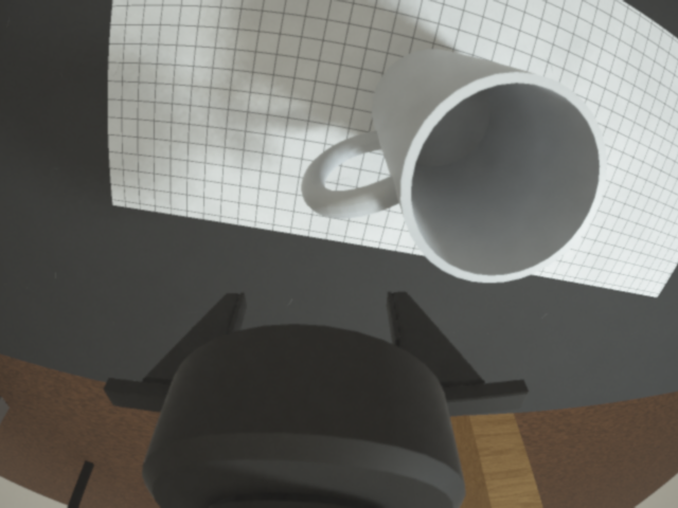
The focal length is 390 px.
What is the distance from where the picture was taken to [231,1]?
16.8cm

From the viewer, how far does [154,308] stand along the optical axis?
0.922 ft

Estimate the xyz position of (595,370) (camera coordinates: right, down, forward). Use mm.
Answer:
(266, 121, 329)

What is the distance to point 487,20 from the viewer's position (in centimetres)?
17.2

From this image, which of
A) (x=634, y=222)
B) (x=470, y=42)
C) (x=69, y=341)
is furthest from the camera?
(x=69, y=341)

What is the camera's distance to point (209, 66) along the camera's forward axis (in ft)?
0.614

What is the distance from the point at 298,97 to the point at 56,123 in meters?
0.164

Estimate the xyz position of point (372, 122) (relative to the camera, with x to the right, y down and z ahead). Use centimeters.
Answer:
(1.8, -7.3, 20.6)

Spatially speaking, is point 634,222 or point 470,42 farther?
point 634,222

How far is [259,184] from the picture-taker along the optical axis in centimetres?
22.6

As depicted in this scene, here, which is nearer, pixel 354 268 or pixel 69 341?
pixel 354 268

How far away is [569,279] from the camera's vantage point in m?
0.265

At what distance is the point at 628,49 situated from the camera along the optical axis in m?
0.170

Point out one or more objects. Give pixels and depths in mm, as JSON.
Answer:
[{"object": "mug", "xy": [475, 164], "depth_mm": 198}]

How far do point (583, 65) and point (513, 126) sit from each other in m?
0.080

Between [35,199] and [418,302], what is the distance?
299mm

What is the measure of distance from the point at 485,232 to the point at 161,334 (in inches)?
10.47

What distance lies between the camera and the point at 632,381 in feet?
1.139
